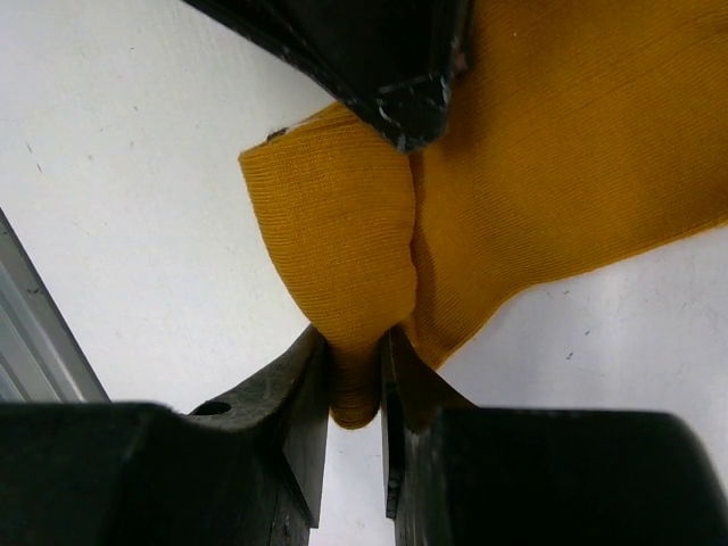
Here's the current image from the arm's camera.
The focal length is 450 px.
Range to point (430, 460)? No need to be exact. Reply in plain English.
Seen from the camera, point (430, 460) lies at a depth of 34mm.

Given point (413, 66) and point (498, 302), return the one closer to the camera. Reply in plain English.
Of point (498, 302) and point (413, 66), the one nearer the lens is point (413, 66).

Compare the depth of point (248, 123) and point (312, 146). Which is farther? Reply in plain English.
Between point (248, 123) and point (312, 146), the object deeper in the scene is point (248, 123).

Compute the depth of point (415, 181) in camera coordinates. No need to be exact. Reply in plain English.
The picture puts point (415, 181) at a depth of 126mm.

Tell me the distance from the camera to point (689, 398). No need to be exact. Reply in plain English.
The depth of point (689, 398) is 138mm.

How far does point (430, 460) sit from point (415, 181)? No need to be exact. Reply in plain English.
The 3D distance between point (415, 181) and point (430, 460) comes to 101mm.

